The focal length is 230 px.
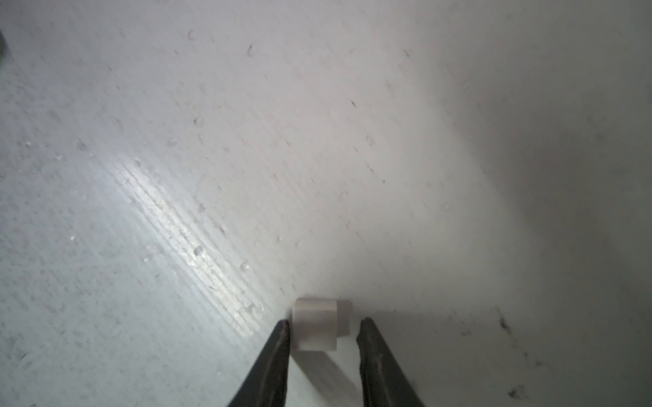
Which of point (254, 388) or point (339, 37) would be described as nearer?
point (254, 388)

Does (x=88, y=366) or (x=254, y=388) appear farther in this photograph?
(x=88, y=366)

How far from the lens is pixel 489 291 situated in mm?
93

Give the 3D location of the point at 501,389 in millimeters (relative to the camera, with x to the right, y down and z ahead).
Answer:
(74, 74, 96)

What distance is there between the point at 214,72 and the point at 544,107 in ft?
0.415

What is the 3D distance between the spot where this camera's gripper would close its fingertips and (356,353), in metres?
0.016

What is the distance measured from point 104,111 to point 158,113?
22 mm

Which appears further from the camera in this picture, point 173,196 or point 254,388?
point 173,196

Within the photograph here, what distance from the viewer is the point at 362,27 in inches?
3.37

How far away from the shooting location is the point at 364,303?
94 mm

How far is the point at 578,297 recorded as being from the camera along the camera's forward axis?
9.2 cm

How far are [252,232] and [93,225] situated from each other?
65 mm

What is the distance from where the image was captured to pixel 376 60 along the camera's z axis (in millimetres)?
86

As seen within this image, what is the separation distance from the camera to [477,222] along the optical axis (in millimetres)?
91

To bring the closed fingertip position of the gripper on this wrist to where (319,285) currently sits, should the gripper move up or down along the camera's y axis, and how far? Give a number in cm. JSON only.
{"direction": "up", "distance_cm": 1.9}

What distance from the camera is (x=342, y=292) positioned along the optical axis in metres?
0.094

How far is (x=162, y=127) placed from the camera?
0.294 feet

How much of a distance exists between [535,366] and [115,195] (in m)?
0.184

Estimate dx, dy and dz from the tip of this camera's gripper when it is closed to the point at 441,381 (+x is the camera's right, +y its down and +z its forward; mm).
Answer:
(49, 20, 1)

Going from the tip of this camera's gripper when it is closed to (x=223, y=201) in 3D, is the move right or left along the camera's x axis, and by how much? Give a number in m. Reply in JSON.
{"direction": "left", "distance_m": 0.041}

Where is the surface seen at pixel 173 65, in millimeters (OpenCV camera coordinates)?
(-58, -49, 88)

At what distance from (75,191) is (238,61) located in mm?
82

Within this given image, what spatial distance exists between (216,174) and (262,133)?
0.024 metres

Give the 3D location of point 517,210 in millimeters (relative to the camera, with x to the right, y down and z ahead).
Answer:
(76, 3, 90)

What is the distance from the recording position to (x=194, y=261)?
0.094 m
